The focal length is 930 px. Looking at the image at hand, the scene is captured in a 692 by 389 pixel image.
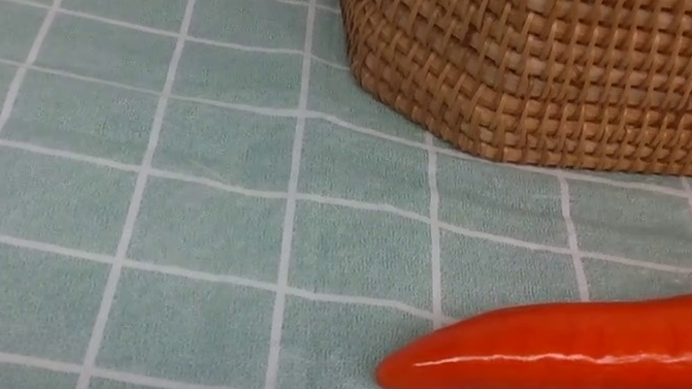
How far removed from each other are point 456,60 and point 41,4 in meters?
0.153

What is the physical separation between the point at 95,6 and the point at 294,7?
79 mm

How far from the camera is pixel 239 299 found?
10.19 inches

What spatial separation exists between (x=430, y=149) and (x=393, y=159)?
0.056 feet

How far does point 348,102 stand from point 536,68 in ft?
0.225

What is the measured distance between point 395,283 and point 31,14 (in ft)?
0.551

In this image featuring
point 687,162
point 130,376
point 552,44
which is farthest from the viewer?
point 687,162

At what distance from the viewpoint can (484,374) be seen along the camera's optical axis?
0.805 ft

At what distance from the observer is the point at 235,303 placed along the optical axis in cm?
25.7

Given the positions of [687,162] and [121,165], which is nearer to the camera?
[121,165]

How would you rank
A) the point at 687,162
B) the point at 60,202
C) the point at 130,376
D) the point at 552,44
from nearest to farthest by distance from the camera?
the point at 130,376 < the point at 60,202 < the point at 552,44 < the point at 687,162

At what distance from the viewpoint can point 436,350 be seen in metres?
0.247

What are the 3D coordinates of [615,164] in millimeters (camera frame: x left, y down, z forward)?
(-95, -10, 341)

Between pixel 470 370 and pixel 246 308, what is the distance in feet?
0.207

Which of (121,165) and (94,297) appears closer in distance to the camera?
(94,297)

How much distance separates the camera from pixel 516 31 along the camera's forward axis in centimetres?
30.2

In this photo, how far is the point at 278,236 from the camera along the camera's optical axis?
0.924 ft

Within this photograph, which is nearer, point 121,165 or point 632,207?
point 121,165

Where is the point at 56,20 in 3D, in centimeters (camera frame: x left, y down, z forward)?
(10.5, -6.3, 33.7)

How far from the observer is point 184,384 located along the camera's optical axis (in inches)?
9.18

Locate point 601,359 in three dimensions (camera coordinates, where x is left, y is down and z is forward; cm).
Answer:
(-6.7, 4.3, 24.8)

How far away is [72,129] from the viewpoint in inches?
11.62

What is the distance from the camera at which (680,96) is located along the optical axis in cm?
32.4
